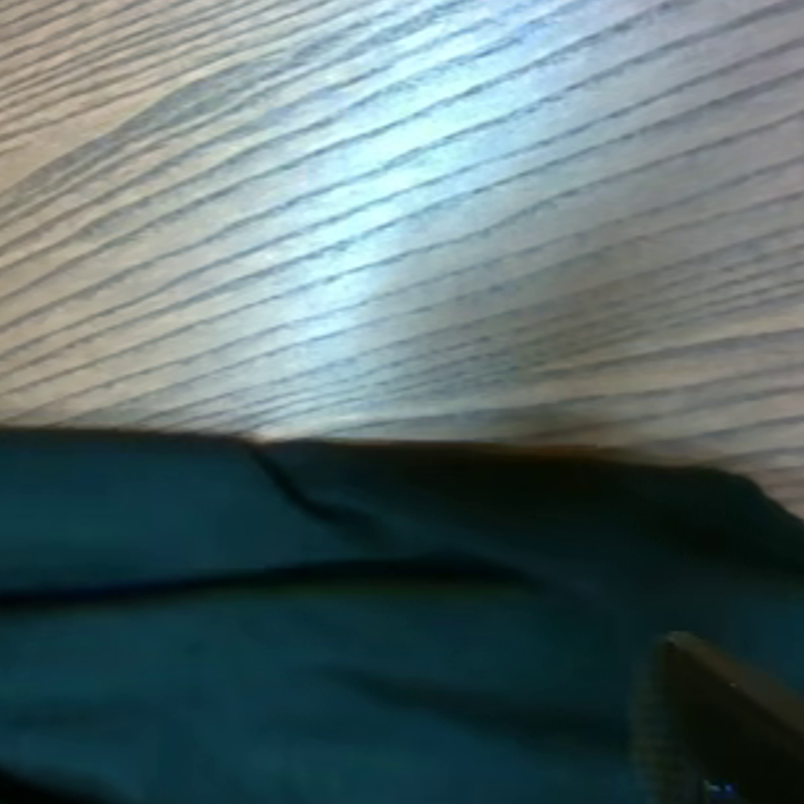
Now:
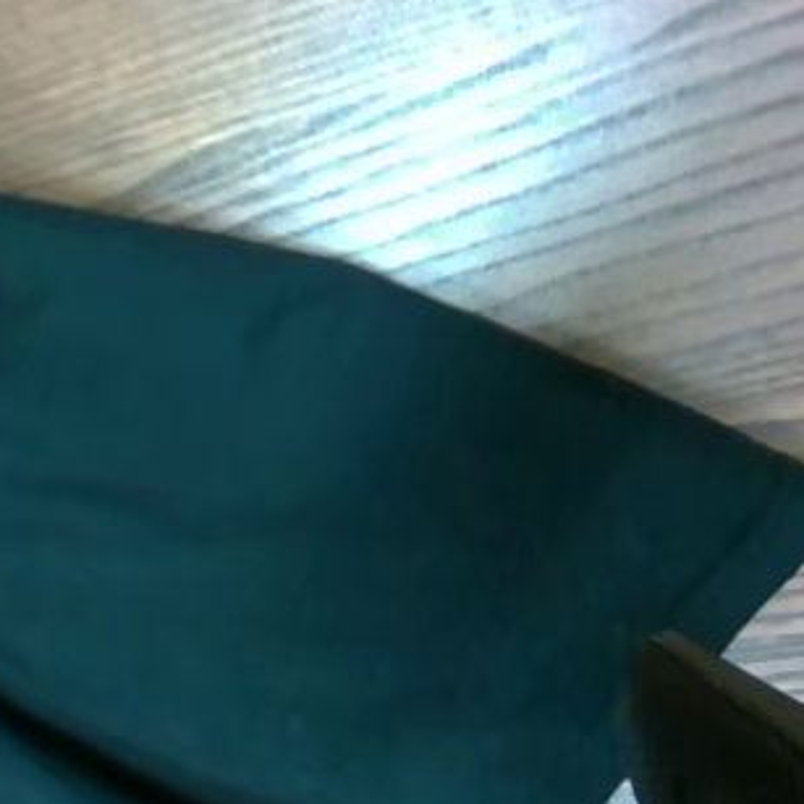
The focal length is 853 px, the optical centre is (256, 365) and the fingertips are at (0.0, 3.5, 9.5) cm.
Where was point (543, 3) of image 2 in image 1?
out of view
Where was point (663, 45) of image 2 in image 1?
out of view
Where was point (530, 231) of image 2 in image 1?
[518, 154]
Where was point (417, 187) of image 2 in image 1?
[404, 114]
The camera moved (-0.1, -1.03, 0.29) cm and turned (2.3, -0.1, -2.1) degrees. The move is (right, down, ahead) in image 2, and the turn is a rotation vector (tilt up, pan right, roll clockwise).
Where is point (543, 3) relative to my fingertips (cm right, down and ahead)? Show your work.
Same point in image 1: out of view, so can't triangulate
Estimated depth ≈ 24.8 cm
Right of the camera = (x − centre x) × depth / focal length = (543 − 256) × 24.8 / 853 = 8.3 cm
Down from the camera = (y − centre y) × depth / focal length = (3 − 365) × 24.8 / 853 = -10.5 cm
Offset = (right, down, depth) − fingertips = (8.3, -10.5, 24.8) − (0.0, 3.5, 9.5) = (8.3, -14.0, 15.3) cm
Would the fingertips close on that exact spot? no
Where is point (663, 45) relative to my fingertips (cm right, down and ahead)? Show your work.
Same point in image 1: out of view, so can't triangulate
Estimated depth ≈ 24.1 cm
Right of the camera = (x − centre x) × depth / focal length = (663 − 256) × 24.1 / 853 = 11.5 cm
Down from the camera = (y − centre y) × depth / focal length = (45 − 365) × 24.1 / 853 = -9.0 cm
Offset = (right, down, depth) − fingertips = (11.5, -9.0, 24.1) − (0.0, 3.5, 9.5) = (11.5, -12.5, 14.6) cm
Would the fingertips close on that exact spot? no
